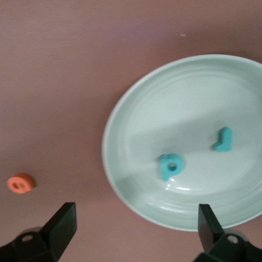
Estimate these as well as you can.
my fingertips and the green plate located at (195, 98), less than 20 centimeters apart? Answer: Yes
